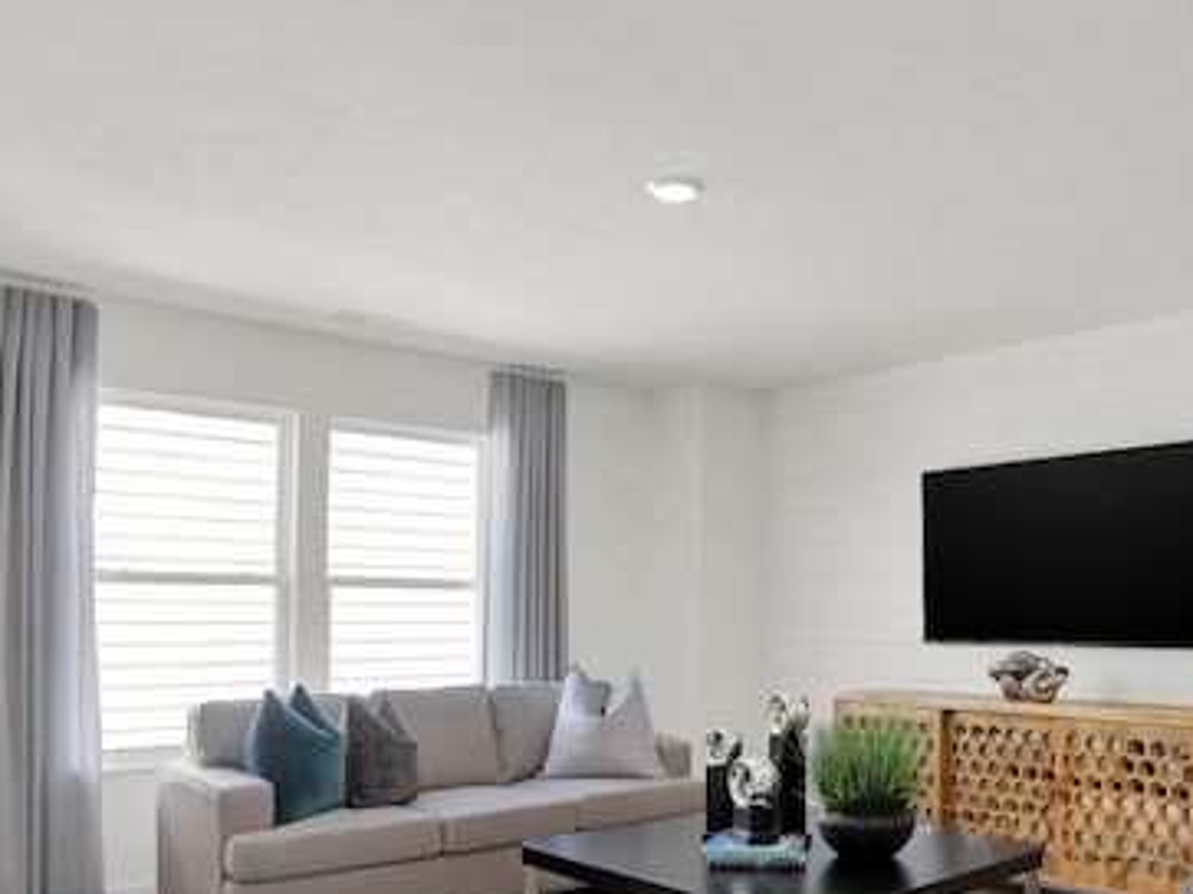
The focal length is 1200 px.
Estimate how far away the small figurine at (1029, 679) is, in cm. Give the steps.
Endpoints: (988, 672), (1070, 678)
Real size ~ 34.1 cm
Size in the image = sqrt((1070 - 988)**2 + (678 - 672)**2) = 82 px
Depth = focal length * real size / size in the image = 1200 * 34.1 / 82 = 499.0 cm
